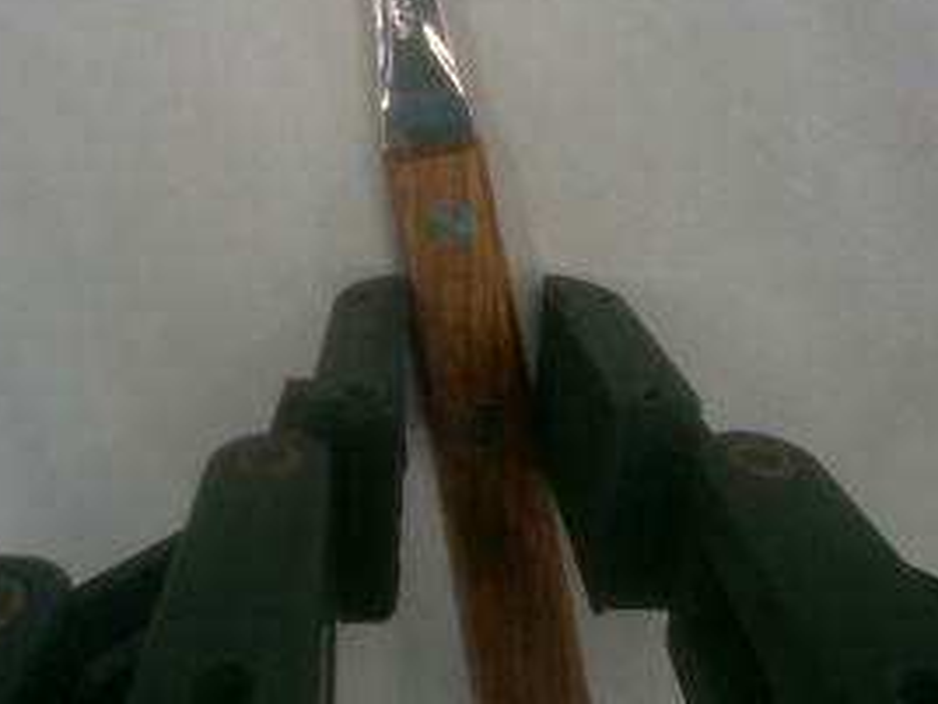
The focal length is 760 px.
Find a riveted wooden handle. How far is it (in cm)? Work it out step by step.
Pixel: (516, 614)
Endpoints: (436, 435), (529, 418)
Span in the image = sqrt((529 - 436)^2 + (435 - 418)^2) = 95 px
Real span ≈ 1.1 cm
Depth = focal length * real span / span in the image = 760 * 1.1 / 95 = 8.8 cm
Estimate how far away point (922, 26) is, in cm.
10.6
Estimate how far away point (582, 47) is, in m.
0.107
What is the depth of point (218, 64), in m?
0.108
